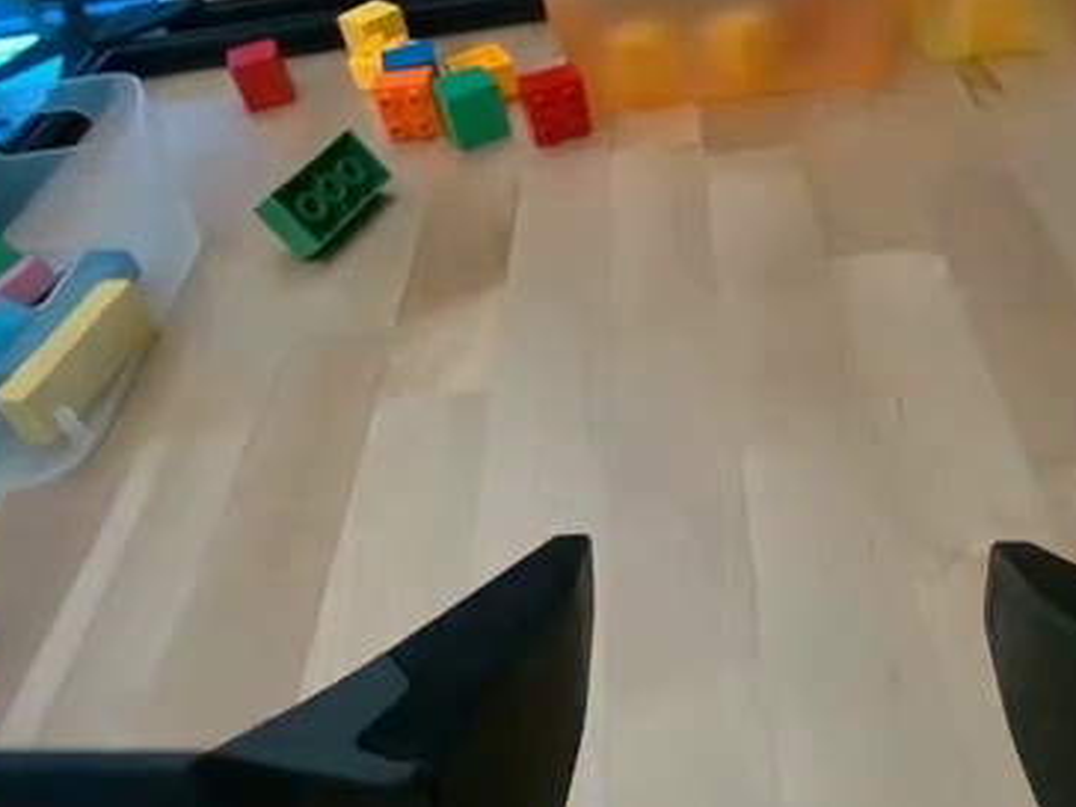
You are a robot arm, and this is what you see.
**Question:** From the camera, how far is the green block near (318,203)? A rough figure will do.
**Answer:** roughly 46 cm

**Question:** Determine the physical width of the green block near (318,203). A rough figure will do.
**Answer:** roughly 3 cm

